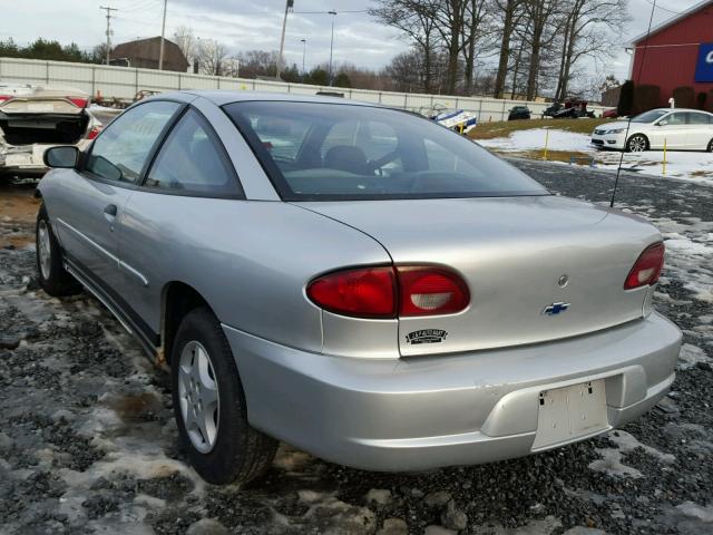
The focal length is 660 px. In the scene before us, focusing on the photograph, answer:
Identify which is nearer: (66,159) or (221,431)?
(221,431)

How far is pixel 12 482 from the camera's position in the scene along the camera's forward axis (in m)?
2.35

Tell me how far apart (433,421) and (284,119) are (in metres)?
1.53

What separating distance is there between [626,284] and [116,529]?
6.27 ft

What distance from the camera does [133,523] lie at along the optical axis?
2.17 metres

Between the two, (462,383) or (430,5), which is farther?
(430,5)

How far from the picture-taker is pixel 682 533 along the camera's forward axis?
2.28m

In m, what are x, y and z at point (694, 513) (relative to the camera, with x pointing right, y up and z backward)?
(1.24, -0.90, -2.41)

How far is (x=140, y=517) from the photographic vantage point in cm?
220

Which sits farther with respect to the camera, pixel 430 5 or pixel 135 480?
pixel 430 5

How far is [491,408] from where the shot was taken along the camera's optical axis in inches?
74.7

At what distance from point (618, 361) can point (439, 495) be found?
2.68 feet

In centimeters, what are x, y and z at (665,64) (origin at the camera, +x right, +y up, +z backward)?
(1553, 1021, -3309)

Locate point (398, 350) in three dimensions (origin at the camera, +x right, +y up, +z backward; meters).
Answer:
(0.12, -0.24, -1.89)

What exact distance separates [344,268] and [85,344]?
2.38 m

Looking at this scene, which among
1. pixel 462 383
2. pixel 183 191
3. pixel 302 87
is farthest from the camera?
pixel 302 87

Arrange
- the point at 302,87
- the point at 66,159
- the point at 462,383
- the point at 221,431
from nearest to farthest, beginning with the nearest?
the point at 462,383 → the point at 221,431 → the point at 66,159 → the point at 302,87

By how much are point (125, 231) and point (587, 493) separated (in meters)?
2.21

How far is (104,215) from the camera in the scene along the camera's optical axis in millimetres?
3207

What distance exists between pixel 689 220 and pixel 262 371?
818cm

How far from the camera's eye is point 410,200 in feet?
7.86

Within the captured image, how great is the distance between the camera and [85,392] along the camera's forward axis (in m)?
3.09

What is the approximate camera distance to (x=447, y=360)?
1929 mm
